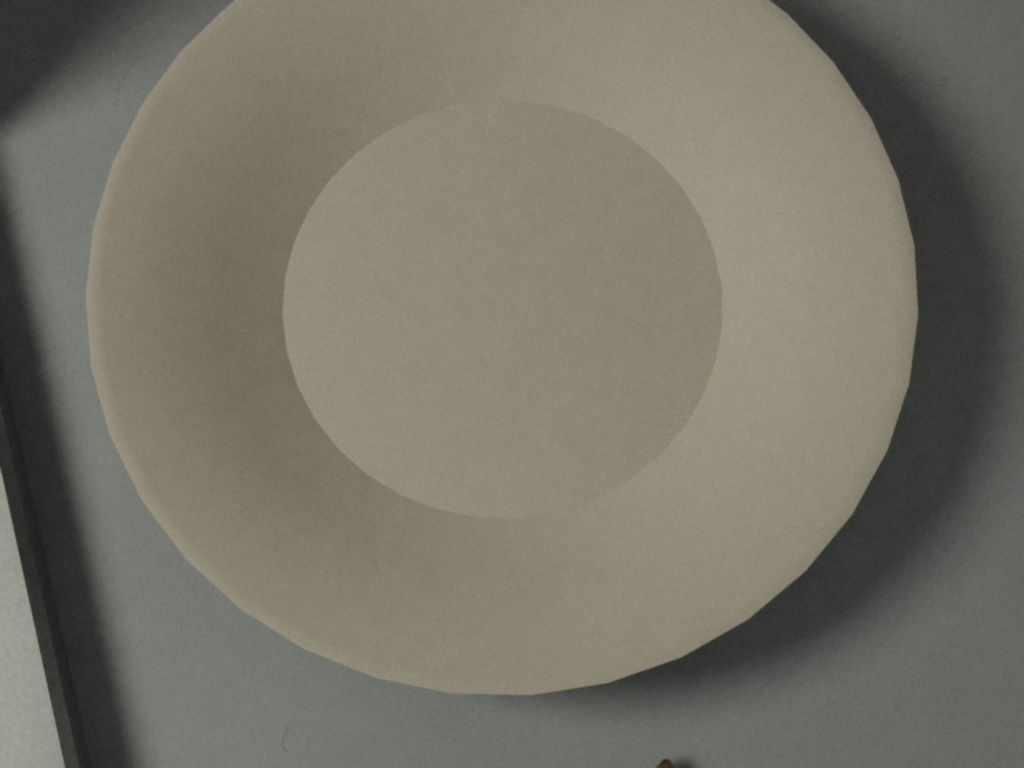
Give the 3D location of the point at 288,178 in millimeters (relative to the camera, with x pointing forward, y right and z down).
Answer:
(298, -47, -43)

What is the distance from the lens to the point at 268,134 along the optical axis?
296 millimetres

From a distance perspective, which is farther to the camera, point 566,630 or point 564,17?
point 564,17

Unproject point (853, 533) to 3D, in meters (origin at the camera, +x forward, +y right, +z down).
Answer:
(0.285, 0.068, 0.030)

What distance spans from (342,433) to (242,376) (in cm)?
2.3

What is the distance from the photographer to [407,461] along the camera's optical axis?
285mm

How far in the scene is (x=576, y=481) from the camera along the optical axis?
28.4cm

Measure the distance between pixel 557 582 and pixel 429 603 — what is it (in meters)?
0.025

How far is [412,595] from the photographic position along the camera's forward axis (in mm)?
268

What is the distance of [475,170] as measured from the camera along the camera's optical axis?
30.1 centimetres

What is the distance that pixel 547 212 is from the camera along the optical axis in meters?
0.299

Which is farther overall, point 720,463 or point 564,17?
point 564,17

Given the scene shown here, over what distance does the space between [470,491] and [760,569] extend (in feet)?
0.194

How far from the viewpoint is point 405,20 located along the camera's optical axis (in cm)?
30.1

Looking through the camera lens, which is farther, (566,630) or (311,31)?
(311,31)

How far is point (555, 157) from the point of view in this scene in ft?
0.992

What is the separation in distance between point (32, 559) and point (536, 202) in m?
0.123
